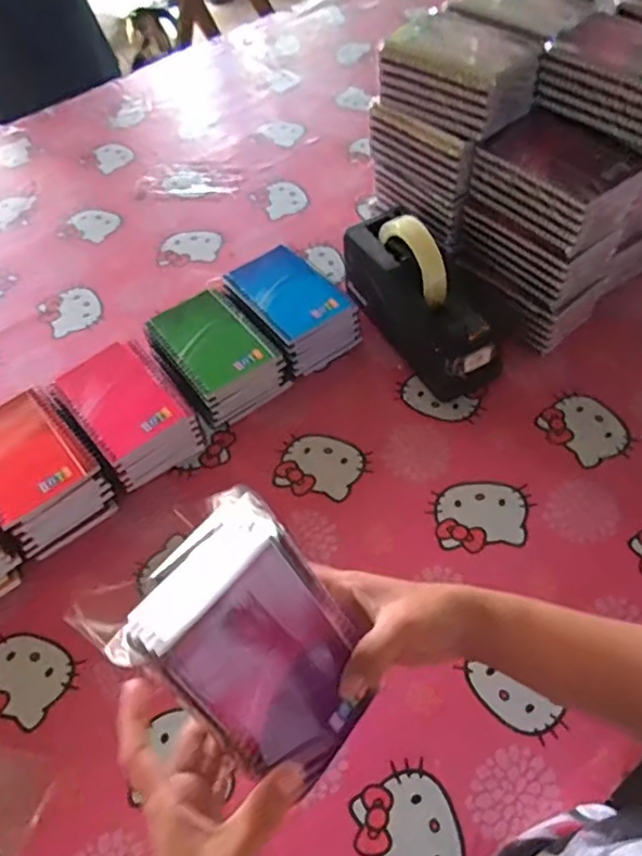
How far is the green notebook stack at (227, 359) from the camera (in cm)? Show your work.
Edges: (180, 302), (256, 409)
True size ≈ 13.9 cm
Size in the image = √((256 − 180)² + (409 − 302)²) = 131 px
Focal length ≈ 610 px
Distance = focal length × true size / size in the image = 610 × 13.9 / 131 = 64.7 cm
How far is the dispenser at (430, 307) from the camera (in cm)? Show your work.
Edges: (364, 221), (474, 392)
True size ≈ 21.2 cm
Size in the image = √((474 − 364)² + (392 − 221)²) = 203 px
Distance = focal length × true size / size in the image = 610 × 21.2 / 203 = 63.7 cm
